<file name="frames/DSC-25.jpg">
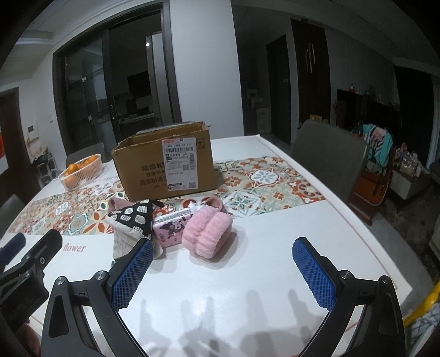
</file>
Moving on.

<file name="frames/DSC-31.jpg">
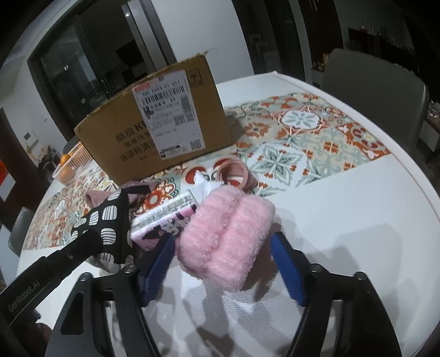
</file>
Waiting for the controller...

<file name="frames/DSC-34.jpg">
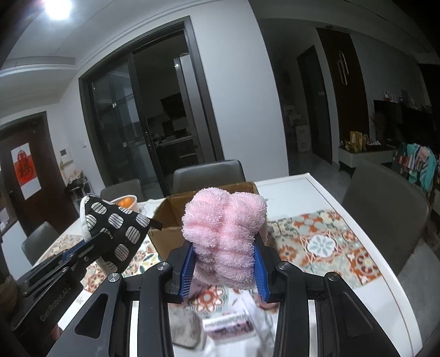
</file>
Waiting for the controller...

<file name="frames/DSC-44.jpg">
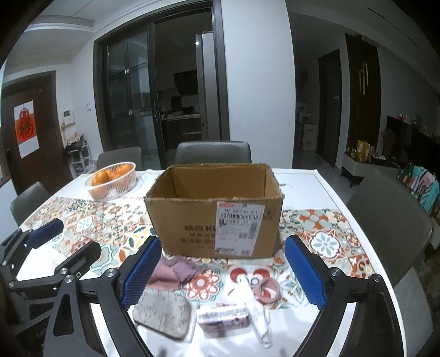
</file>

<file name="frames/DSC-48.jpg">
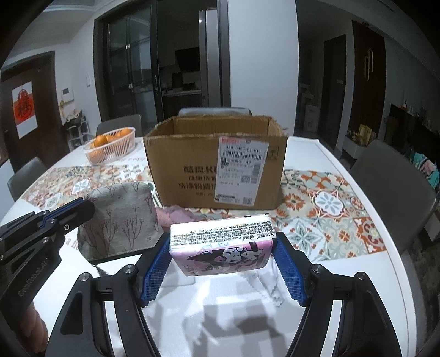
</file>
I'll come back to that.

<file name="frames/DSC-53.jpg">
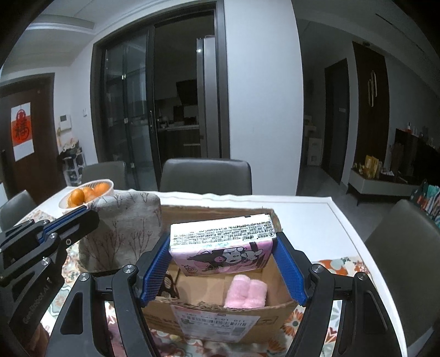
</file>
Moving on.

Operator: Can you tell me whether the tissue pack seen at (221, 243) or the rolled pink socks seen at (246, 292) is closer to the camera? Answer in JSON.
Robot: {"result": "tissue pack"}
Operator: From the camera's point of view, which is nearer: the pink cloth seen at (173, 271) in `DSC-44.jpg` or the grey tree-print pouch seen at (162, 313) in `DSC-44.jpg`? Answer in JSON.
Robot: {"result": "grey tree-print pouch"}
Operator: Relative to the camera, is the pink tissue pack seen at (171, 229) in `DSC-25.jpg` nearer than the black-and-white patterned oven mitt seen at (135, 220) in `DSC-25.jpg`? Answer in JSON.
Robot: {"result": false}
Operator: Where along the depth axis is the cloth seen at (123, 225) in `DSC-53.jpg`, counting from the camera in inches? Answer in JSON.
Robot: {"result_in": 6.0}
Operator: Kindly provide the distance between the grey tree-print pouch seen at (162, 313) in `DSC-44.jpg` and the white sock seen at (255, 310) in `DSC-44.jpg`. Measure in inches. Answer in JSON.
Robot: {"result_in": 5.8}
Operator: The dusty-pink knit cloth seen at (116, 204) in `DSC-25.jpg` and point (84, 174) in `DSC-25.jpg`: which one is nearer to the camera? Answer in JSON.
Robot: {"result": "dusty-pink knit cloth seen at (116, 204) in `DSC-25.jpg`"}
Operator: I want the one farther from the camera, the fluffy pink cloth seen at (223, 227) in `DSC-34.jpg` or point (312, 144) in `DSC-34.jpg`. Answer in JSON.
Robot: {"result": "point (312, 144) in `DSC-34.jpg`"}
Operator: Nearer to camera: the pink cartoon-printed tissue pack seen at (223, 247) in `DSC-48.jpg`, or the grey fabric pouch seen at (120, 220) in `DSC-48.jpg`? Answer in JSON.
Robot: {"result": "pink cartoon-printed tissue pack"}
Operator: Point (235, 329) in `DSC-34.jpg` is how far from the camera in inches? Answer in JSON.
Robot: {"result_in": 7.6}
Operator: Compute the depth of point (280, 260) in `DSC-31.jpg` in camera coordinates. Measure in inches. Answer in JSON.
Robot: {"result_in": 3.7}
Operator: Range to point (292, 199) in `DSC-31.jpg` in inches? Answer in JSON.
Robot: {"result_in": 6.8}
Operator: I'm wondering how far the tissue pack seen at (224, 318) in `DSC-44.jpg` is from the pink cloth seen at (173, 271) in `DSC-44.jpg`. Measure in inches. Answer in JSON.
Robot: {"result_in": 5.0}
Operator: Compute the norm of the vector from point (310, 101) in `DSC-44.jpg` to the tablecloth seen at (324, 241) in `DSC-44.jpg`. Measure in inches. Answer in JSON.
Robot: {"result_in": 144.6}
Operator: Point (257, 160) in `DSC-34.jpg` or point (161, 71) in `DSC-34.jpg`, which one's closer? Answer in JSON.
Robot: {"result": "point (257, 160) in `DSC-34.jpg`"}
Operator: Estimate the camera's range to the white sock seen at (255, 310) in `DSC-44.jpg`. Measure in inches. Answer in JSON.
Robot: {"result_in": 8.4}
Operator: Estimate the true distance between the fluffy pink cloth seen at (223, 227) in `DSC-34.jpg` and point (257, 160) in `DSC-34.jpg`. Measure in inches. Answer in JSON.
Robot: {"result_in": 59.1}
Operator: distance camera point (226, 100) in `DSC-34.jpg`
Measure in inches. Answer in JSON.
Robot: {"result_in": 52.2}
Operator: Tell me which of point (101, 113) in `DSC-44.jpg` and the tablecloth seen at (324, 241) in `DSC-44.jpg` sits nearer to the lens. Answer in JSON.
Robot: {"result": "tablecloth seen at (324, 241) in `DSC-44.jpg`"}
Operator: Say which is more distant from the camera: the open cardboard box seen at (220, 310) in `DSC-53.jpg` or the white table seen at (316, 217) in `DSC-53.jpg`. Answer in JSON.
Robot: {"result": "white table"}
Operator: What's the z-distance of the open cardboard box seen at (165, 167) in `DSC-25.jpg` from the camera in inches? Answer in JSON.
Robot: {"result_in": 14.4}
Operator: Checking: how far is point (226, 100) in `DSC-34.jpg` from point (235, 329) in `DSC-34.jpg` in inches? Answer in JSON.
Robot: {"result_in": 59.1}
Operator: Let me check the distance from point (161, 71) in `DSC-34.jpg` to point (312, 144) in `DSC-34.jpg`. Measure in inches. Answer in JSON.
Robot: {"result_in": 141.8}
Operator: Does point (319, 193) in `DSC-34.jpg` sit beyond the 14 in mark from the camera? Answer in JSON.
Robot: {"result": true}
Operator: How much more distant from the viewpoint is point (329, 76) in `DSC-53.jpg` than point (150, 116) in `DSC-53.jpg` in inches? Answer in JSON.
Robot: {"result_in": 30.5}
